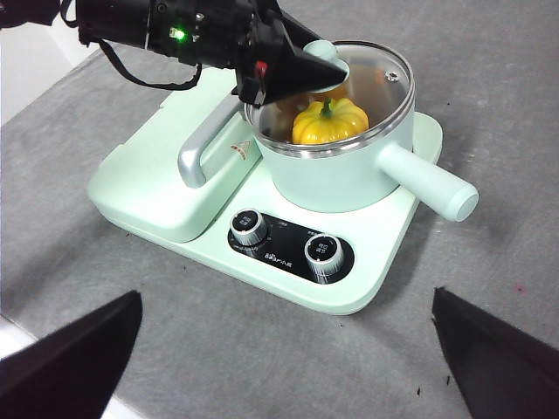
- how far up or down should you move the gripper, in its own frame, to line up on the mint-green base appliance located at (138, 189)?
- Down by 2.6 inches.
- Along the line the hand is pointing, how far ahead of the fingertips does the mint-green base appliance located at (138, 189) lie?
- 12.1 inches.
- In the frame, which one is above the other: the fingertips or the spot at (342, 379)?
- The fingertips.
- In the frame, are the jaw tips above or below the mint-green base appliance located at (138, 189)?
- Below.
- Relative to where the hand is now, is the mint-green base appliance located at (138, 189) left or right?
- Left.
